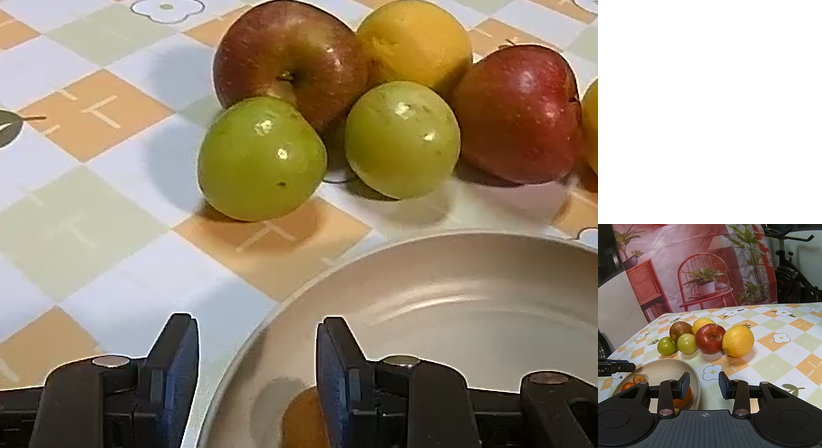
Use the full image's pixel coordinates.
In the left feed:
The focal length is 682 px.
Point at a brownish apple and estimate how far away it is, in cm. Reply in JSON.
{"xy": [291, 62], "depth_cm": 27.4}
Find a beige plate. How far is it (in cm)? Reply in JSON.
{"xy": [447, 257], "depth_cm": 22.7}
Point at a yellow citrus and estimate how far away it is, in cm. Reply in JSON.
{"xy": [415, 43], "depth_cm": 29.4}
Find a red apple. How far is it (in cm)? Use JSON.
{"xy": [520, 114], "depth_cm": 26.0}
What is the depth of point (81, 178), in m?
0.281
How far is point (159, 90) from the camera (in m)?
0.333
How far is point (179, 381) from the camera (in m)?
0.122
